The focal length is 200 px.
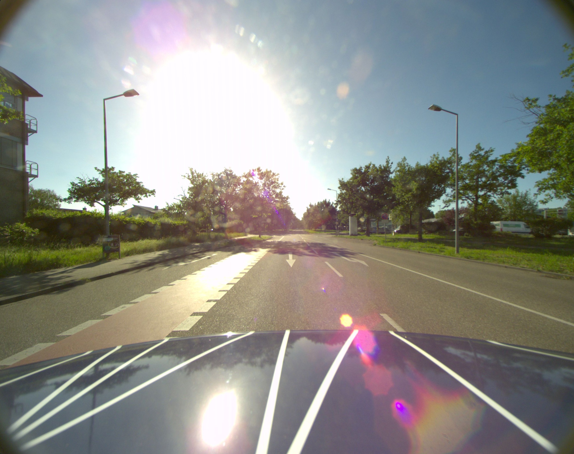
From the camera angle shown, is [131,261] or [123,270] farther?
[131,261]

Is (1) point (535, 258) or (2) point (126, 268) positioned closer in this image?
(2) point (126, 268)

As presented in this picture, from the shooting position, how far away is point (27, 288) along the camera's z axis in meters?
5.87

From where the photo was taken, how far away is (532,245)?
602 inches

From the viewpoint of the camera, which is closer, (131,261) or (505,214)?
(131,261)

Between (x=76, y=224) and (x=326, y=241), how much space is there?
77.8 feet

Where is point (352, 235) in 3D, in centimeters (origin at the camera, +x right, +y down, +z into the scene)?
(1176, 108, 3660)

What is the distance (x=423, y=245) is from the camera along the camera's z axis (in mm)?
16313

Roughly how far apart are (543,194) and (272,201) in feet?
87.3

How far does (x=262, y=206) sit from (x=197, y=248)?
1307cm

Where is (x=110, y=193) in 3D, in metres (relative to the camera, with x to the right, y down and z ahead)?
(-10.34, -2.06, 11.74)

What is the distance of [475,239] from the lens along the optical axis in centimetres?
2111

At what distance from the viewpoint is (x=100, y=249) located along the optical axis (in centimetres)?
1222

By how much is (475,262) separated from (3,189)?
3002 centimetres

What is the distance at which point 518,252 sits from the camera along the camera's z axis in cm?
1152

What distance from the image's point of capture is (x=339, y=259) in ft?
36.1

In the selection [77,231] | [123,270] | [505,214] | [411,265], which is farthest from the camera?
[505,214]

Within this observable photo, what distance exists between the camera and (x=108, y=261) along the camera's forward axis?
33.6 feet

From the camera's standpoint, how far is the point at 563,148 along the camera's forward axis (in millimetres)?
7144

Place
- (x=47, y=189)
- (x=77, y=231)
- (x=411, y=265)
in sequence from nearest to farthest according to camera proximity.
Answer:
(x=411, y=265), (x=77, y=231), (x=47, y=189)

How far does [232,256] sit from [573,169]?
50.1ft

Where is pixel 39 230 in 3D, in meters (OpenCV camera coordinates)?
(-18.90, 0.09, 15.30)

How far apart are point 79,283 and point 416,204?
21.9 m
